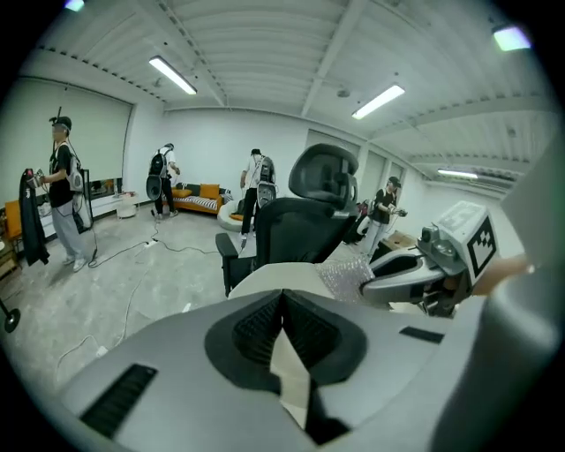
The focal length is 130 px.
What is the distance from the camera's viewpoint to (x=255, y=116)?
9.041 feet

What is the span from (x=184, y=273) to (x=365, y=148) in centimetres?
481.9

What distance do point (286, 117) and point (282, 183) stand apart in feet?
5.614

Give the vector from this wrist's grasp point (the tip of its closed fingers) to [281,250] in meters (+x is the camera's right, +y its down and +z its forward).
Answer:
(-0.009, 0.038, 0.360)

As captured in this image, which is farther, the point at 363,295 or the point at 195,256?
the point at 195,256

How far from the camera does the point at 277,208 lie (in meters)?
0.343

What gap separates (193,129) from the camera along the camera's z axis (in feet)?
8.846

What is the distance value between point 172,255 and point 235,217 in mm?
1460

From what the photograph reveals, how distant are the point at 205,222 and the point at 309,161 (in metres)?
2.762

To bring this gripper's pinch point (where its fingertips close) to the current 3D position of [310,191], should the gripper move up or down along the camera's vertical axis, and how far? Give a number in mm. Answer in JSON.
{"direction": "up", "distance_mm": 152}

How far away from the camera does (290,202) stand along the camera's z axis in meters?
0.350

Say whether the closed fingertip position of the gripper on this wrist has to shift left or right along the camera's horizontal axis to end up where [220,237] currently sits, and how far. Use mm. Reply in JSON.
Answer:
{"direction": "left", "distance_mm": 365}

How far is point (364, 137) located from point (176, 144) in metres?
5.119

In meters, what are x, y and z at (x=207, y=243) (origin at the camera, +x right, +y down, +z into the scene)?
(-1.138, 0.281, 1.868)

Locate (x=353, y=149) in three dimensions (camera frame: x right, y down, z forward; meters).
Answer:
(2.044, -2.139, 3.200)

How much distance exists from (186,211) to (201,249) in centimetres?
186.3

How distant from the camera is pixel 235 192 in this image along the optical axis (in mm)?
3306

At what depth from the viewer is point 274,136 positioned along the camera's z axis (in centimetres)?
295.2

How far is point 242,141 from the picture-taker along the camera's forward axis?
2.942m

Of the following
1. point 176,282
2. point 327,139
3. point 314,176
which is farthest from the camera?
point 327,139

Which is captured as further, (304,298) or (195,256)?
(195,256)

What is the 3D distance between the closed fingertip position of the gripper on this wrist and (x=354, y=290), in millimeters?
110

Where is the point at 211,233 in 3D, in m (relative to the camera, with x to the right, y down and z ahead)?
(-1.235, 0.153, 2.184)

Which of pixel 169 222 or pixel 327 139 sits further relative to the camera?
pixel 327 139

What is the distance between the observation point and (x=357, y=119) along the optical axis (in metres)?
2.410

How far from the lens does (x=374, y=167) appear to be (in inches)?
134.87

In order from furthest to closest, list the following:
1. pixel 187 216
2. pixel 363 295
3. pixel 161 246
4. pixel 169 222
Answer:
pixel 187 216
pixel 169 222
pixel 161 246
pixel 363 295
